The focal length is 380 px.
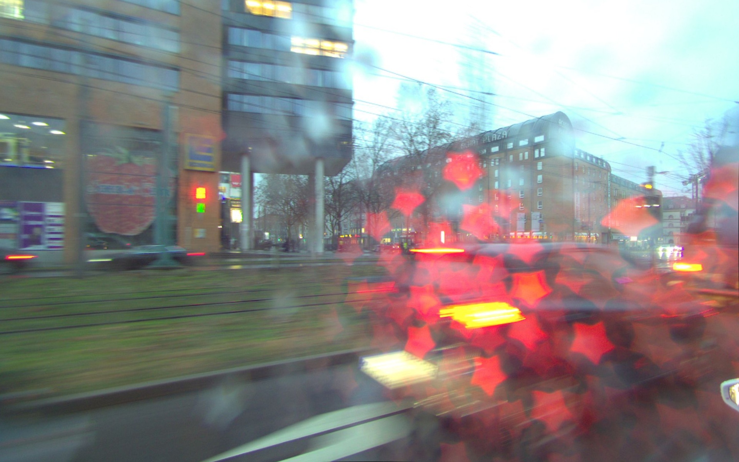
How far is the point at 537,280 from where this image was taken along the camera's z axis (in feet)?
9.18

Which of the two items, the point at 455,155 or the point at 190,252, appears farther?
the point at 190,252

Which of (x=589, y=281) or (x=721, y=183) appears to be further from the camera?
(x=721, y=183)

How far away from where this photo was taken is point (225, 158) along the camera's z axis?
41403 millimetres

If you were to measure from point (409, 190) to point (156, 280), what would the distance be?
31.2m

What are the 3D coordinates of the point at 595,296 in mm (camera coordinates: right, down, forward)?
(1881, 507, 3199)

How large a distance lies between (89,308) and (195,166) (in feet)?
87.2

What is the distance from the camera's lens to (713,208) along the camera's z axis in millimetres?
8126

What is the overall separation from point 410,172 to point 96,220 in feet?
95.3

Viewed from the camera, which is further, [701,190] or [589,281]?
[701,190]

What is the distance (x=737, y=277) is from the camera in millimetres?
7342

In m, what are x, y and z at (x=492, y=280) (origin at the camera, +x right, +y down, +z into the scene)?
(0.84, 0.31, 2.66)

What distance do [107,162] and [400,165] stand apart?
2633 cm

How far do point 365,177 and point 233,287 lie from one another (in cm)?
3833

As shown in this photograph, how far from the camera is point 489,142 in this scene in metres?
7.59

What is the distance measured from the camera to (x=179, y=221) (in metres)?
32.2

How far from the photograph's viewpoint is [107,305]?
29.6ft

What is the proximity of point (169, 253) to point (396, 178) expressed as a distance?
2857 cm

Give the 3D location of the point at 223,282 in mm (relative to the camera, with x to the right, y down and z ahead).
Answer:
(-5490, 1710, 13978)

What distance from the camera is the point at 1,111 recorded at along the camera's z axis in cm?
2775

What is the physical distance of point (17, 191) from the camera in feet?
90.5

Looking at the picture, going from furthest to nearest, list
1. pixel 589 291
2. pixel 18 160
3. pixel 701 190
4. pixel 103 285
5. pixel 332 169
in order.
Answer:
1. pixel 332 169
2. pixel 18 160
3. pixel 103 285
4. pixel 701 190
5. pixel 589 291

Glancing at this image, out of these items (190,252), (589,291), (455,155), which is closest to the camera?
(589,291)
